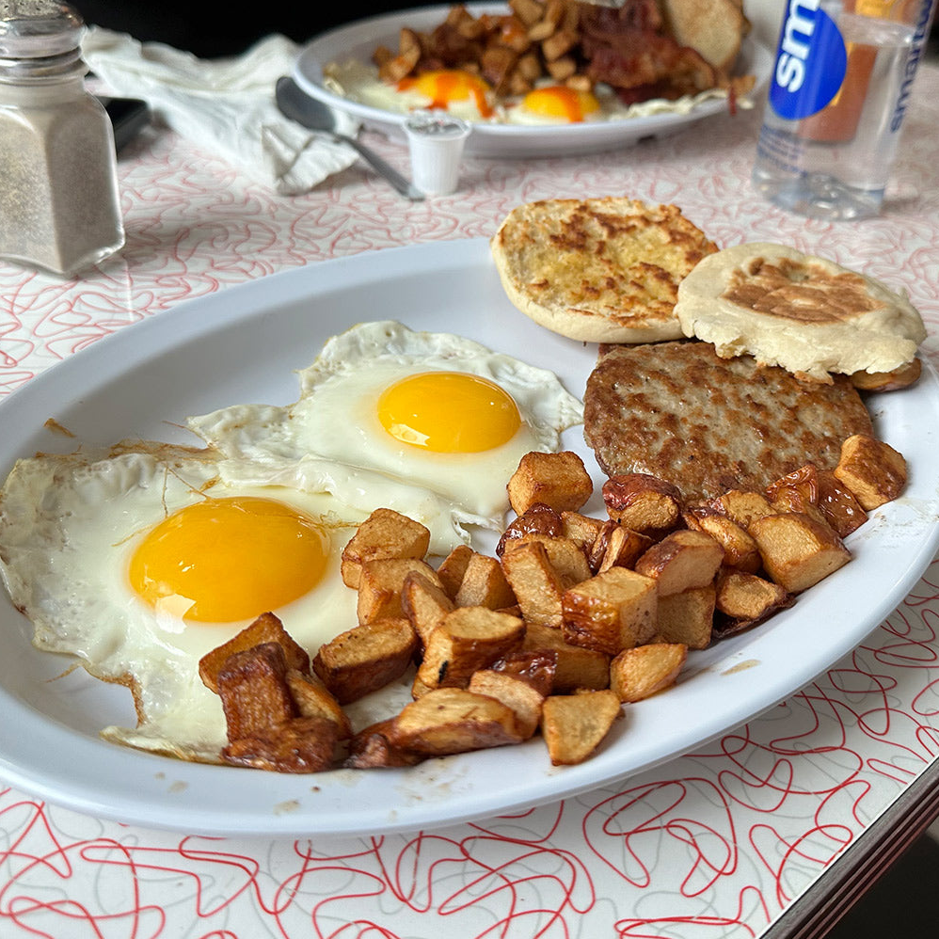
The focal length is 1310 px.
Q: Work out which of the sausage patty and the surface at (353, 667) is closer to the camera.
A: The surface at (353, 667) is nearer.
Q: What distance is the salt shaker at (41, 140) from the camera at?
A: The depth is 47.7 centimeters.
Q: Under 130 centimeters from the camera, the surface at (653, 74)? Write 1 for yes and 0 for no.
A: 1
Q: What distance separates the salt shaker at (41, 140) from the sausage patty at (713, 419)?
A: Close to 26.3 centimeters.
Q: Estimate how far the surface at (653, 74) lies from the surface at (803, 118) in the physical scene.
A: Straight line: 12.6 centimeters.
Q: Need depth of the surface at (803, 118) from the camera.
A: Approximately 57.8 centimeters.
